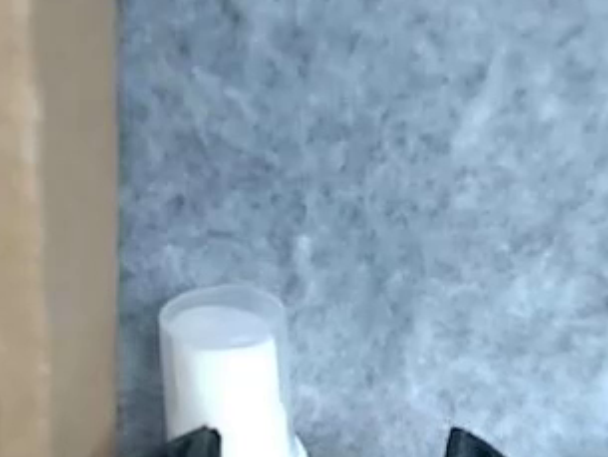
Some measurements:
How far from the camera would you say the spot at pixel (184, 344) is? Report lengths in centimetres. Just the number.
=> 12.1
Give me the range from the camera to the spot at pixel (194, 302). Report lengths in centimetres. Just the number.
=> 12.6
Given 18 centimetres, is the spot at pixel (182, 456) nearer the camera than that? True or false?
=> True
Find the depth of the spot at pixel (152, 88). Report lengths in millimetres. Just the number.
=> 115
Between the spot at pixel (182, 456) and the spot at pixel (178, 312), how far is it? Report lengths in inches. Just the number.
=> 0.8
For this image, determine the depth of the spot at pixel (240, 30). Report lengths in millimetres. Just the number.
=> 112
